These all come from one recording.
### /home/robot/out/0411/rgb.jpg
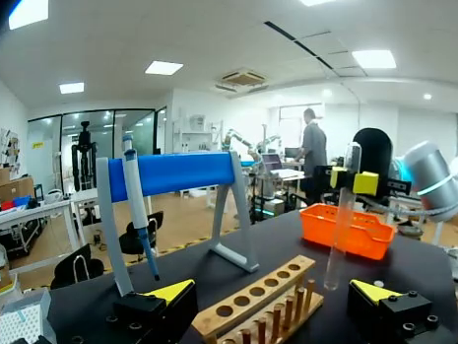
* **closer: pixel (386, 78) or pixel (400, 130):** Pixel (386, 78)
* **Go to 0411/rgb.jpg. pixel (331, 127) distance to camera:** 5.09 metres
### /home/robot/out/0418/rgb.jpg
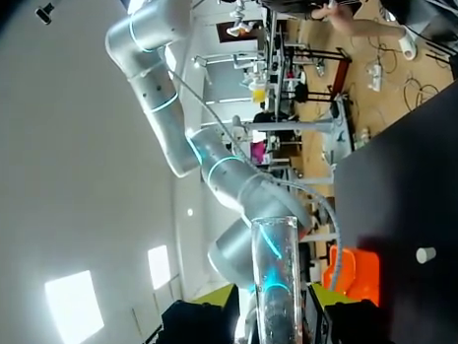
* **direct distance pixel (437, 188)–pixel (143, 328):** 3.05 metres
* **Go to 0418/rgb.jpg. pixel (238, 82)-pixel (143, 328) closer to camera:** Pixel (143, 328)
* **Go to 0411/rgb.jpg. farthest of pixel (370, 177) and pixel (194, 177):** Pixel (194, 177)
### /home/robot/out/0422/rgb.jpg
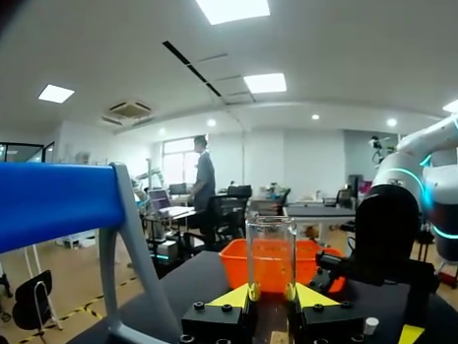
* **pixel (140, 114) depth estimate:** 4.17 metres
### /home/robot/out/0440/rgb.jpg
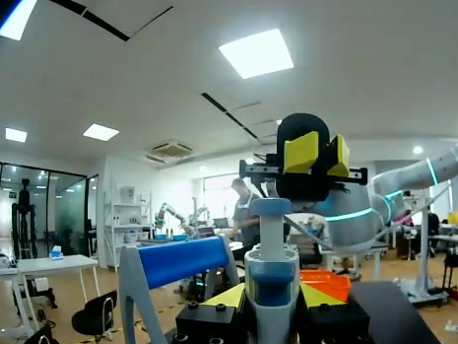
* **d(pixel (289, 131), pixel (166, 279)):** 0.30 metres
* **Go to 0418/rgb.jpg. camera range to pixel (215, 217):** 5.19 metres
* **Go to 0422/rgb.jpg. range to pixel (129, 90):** 3.03 metres
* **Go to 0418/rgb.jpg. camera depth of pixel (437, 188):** 0.17 metres
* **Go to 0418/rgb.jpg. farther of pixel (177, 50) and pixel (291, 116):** Pixel (291, 116)
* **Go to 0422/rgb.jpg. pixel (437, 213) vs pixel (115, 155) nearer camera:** Pixel (437, 213)
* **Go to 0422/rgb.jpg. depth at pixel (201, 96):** 3.65 metres
